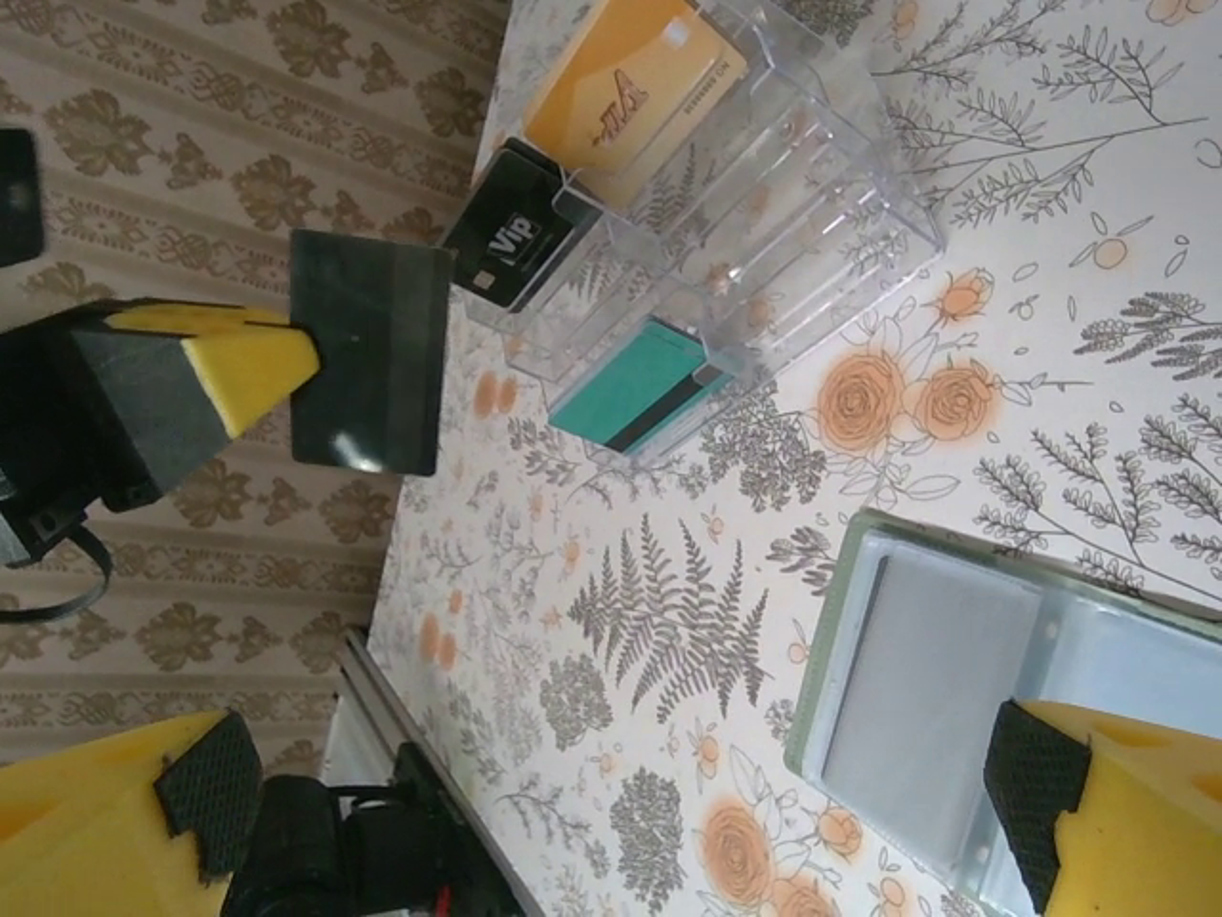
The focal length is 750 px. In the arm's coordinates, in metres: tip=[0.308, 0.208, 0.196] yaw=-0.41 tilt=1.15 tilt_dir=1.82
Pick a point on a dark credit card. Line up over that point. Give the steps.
Dark credit card: pixel (371, 352)
Going straight down, the gripper lands at: (1187, 730)
Offset right in the picture ~ -0.152 m
Offset up in the picture ~ 0.127 m
Picture right, in the arm's axes = (cos(yaw), sin(yaw)) = (cos(-0.41), sin(-0.41)) = (0.917, -0.399)
Picture up, in the arm's axes = (-sin(yaw), cos(yaw)) = (0.399, 0.917)
Move = offset right * picture right + offset up * picture up = -0.152 * (0.917, -0.399) + 0.127 * (0.399, 0.917) = (-0.089, 0.177) m
New position = tip + move = (0.308, 0.208) + (-0.089, 0.177) = (0.219, 0.385) m
Distance to move = sqrt((-0.089)**2 + 0.177**2) = 0.198 m
Lined up before moving (within 0.02 m)? 0.198 >= 0.02, so no
